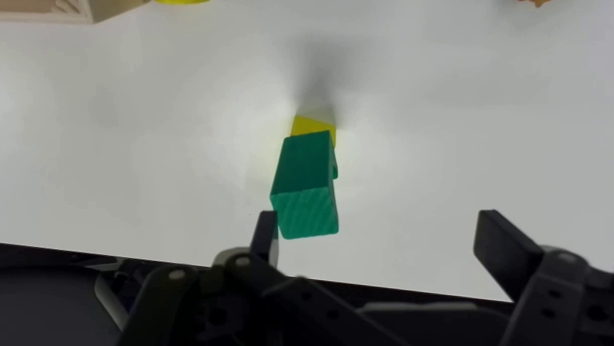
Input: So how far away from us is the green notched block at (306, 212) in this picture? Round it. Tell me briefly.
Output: 0.18 m from the camera.
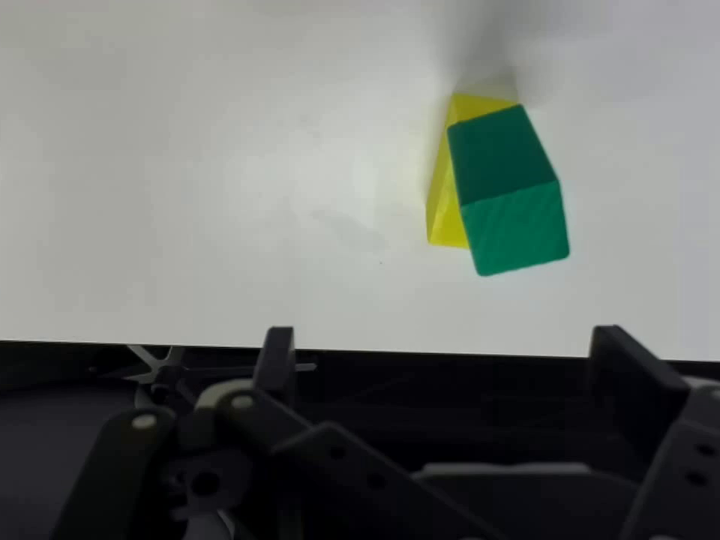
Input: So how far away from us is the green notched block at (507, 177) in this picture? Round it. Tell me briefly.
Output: 0.17 m from the camera.
